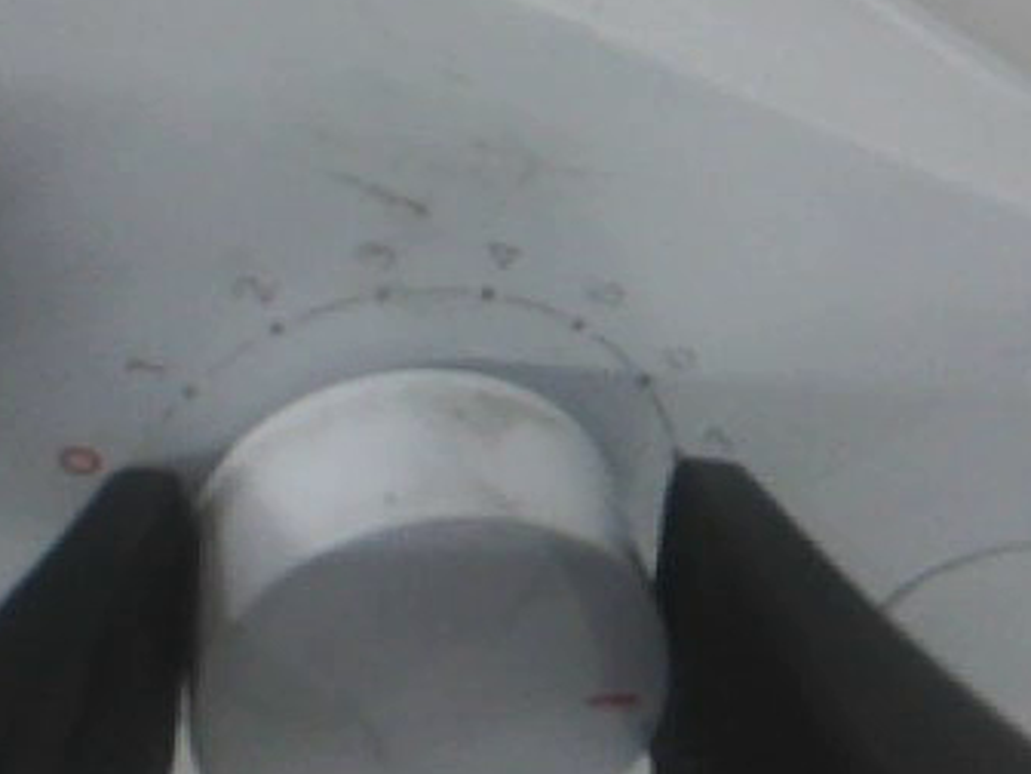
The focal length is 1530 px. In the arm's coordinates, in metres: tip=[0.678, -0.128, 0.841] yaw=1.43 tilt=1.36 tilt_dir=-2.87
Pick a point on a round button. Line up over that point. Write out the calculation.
Round button: pixel (1026, 618)
Where the gripper would land: (412, 586)
Error right in the picture ≈ 0.008 m
Error up in the picture ≈ 0.008 m (as if seen from straight overhead; perspective puts the point's pixel below the landing spot)
Picture right, in the arm's axes = (cos(yaw), sin(yaw)) = (cos(1.43), sin(1.43)) = (0.140, 0.990)
Picture up, in the arm's axes = (-sin(yaw), cos(yaw)) = (-0.990, 0.140)
Move = error right × picture right + error up × picture up = 0.008 × (0.140, 0.990) + 0.008 × (-0.990, 0.140) = (-0.007, 0.009) m
Target = tip + move = (0.678, -0.128) + (-0.007, 0.009) = (0.671, -0.119) m
Distance to move = √((-0.007)² + 0.009²) = 0.011 m
Lined up already (within 0.02 m)? 0.011 < 0.02, so yes
